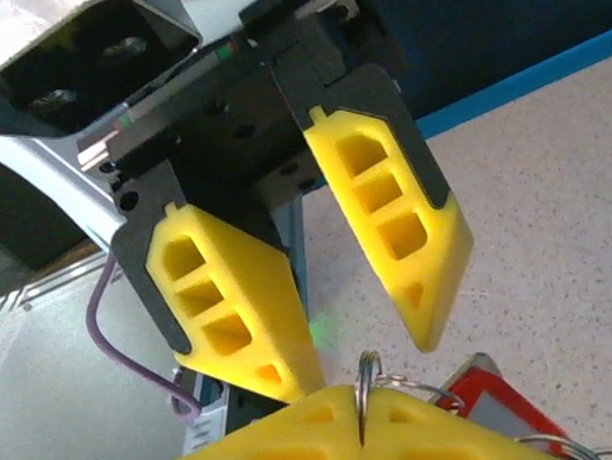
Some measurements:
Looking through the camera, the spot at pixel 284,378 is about 14 cm away.
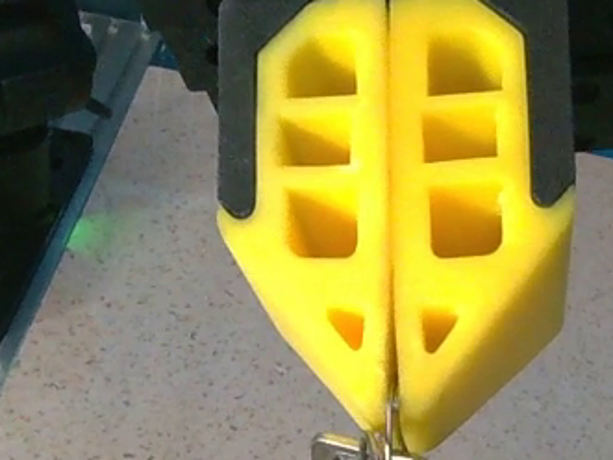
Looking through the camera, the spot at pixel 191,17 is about 14 cm away.
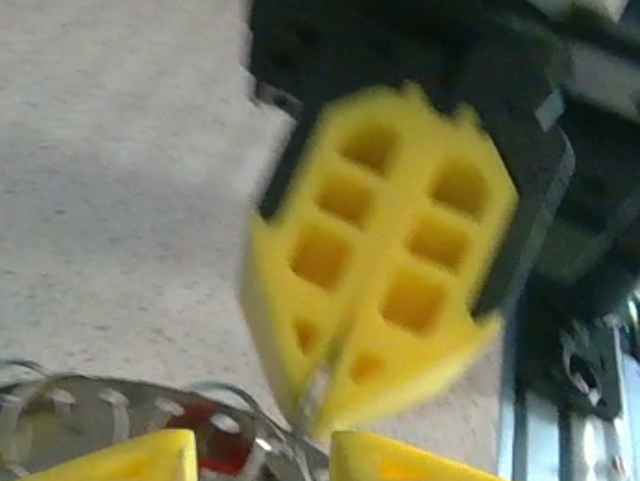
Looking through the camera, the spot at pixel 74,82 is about 51 cm away.
